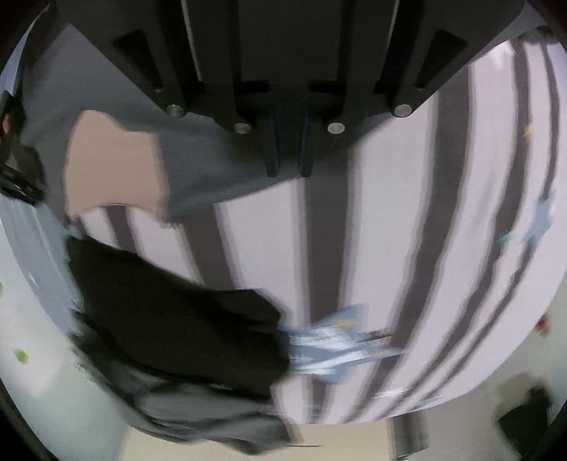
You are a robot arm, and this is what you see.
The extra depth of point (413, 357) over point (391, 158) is 14.3 centimetres.
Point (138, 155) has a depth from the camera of 13.1 centimetres.
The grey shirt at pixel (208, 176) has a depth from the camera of 14.2 centimetres.
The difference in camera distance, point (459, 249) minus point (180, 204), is 3.1 centimetres.
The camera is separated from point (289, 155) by 13.2 centimetres.
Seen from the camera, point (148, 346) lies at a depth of 15.2 centimetres.
